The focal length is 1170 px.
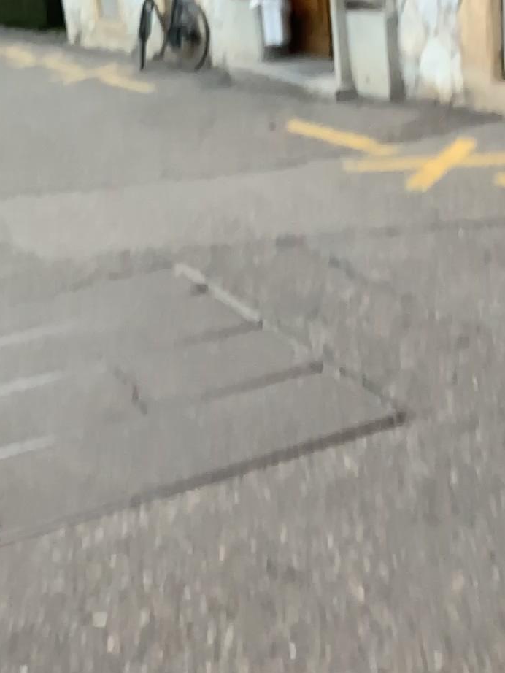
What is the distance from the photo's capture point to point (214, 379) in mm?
3715

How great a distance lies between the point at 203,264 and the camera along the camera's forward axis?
196 inches

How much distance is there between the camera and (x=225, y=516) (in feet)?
9.32

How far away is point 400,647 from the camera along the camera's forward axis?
7.26 feet

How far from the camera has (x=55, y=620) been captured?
8.29ft

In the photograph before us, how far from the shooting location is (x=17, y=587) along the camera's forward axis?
8.82ft

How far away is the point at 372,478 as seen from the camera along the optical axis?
291cm

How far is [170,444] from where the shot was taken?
10.8 feet

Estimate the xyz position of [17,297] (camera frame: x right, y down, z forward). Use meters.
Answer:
(-0.96, -0.16, 4.90)

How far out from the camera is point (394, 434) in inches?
123
